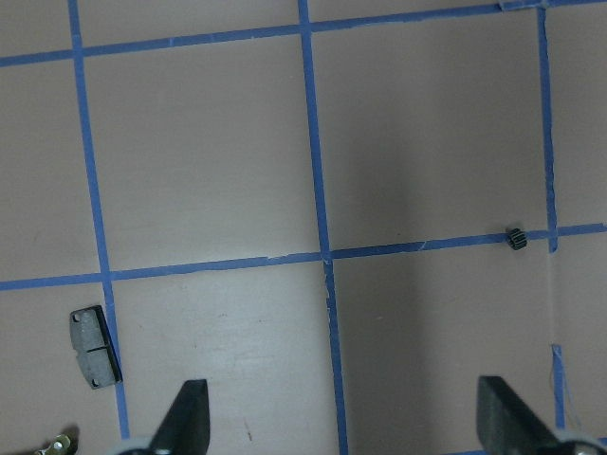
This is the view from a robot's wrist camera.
Question: What's the depth of the point at <467, 24> in this frame?
a) 237 millimeters b) 124 millimeters c) 65 millimeters d) 455 millimeters
Answer: d)

Question: For the log: distance between the point at <467, 24> and the point at <445, 203>?
a) 367 millimeters b) 186 millimeters c) 95 millimeters
Answer: b)

Question: What's the range from the camera to the point at <126, 30>?
a) 459 millimeters b) 51 millimeters c) 106 millimeters d) 220 millimeters
Answer: a)

Question: Depth reading at the point at <561, 82>?
a) 252 millimeters b) 139 millimeters c) 459 millimeters
Answer: c)

